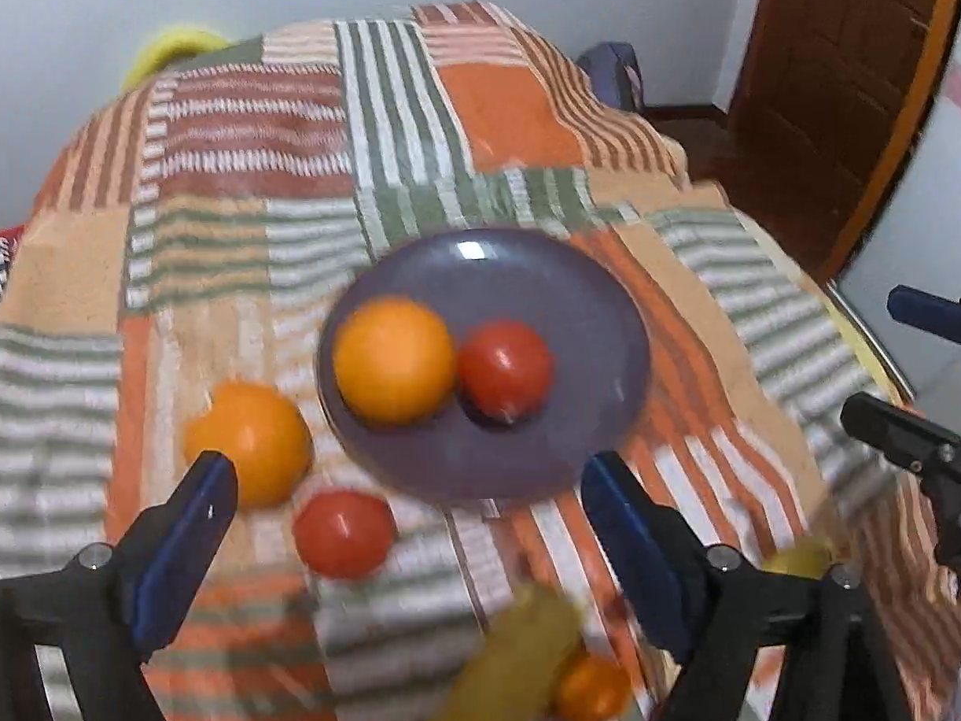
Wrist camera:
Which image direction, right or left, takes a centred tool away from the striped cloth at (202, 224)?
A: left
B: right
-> B: right
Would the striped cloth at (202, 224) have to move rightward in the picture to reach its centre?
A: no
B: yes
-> B: yes
